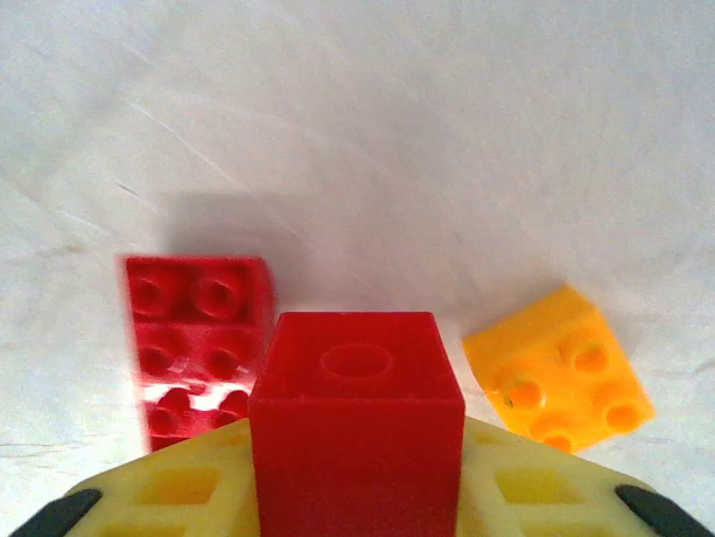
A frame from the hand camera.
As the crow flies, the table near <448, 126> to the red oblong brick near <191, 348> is 80 millimetres.
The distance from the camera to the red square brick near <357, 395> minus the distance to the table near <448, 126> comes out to -44 millimetres.
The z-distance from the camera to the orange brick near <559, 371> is 105 millimetres.
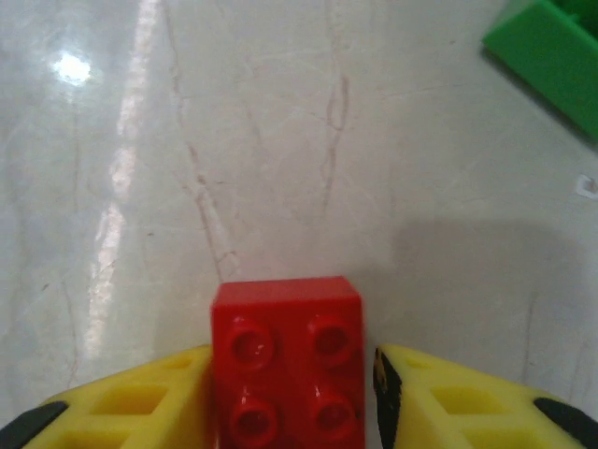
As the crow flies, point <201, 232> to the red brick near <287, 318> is 31 millimetres.
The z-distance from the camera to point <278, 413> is 76 millimetres.
